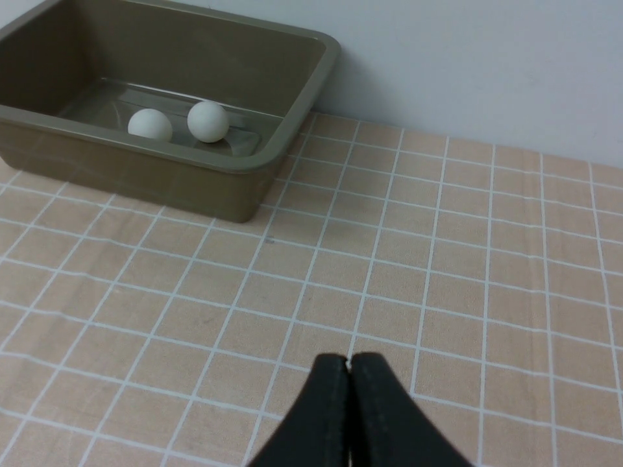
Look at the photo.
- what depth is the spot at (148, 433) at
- The distance from the camera to the spot at (148, 433) is 37.7 centimetres.
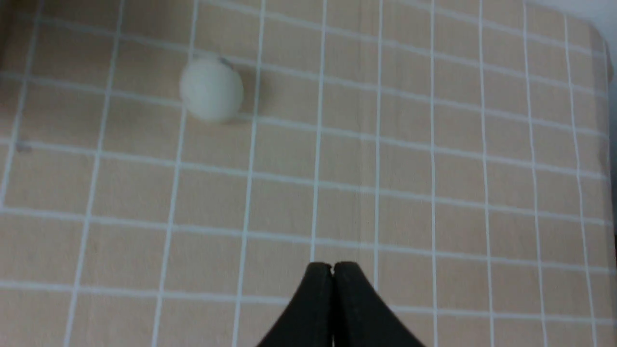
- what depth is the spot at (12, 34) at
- The distance from the camera to the spot at (12, 34) is 27.4 centimetres.
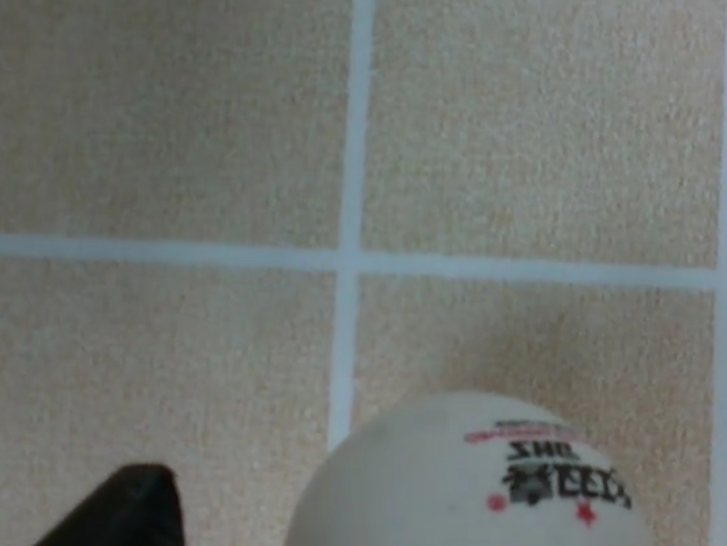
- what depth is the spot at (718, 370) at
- The distance from the camera to the spot at (718, 370) is 15.3 centimetres.
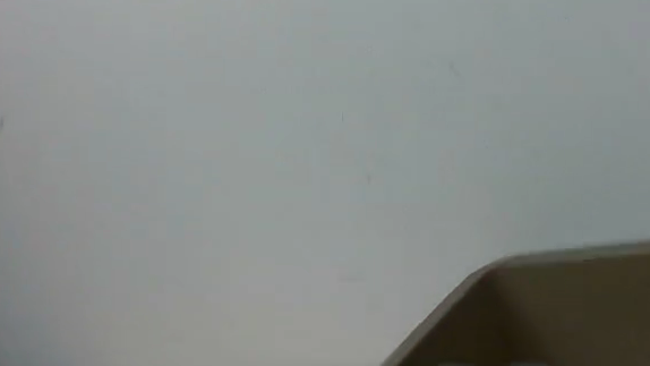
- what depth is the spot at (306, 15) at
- The distance from the camera to the spot at (306, 15) is 72.9 centimetres.
